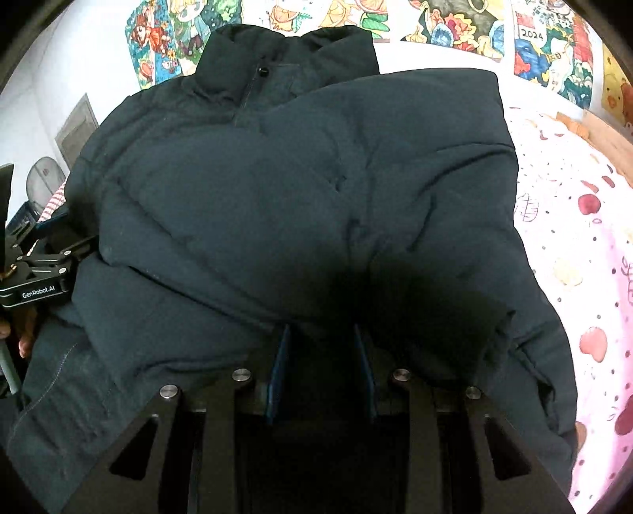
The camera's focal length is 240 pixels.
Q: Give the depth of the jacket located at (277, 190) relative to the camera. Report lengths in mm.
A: 131 millimeters
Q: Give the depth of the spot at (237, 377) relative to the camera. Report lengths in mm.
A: 77 millimeters
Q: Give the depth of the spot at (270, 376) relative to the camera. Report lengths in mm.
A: 81 millimeters
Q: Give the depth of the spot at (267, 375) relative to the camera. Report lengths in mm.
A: 81 millimeters
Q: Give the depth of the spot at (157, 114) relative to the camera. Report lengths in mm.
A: 193 millimeters
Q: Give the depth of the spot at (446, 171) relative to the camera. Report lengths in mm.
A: 118 millimeters
